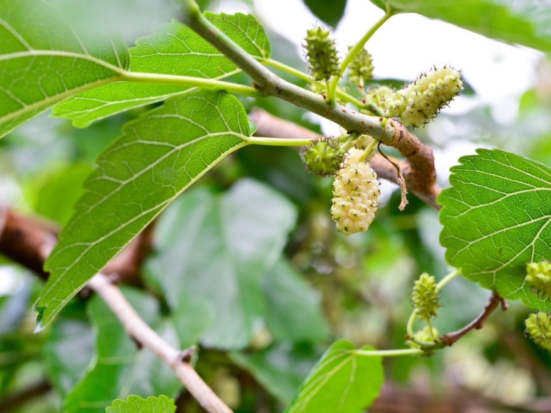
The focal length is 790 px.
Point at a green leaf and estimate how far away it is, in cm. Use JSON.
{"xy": [140, 184], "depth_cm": 20.1}
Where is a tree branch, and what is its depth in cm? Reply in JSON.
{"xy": [298, 92], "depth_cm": 19.3}
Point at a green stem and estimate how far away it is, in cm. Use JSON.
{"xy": [192, 82], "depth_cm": 20.0}
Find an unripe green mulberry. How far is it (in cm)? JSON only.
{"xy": [354, 195], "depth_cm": 19.9}
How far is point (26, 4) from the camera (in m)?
0.174
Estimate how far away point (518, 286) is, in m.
0.219
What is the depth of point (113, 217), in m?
0.200
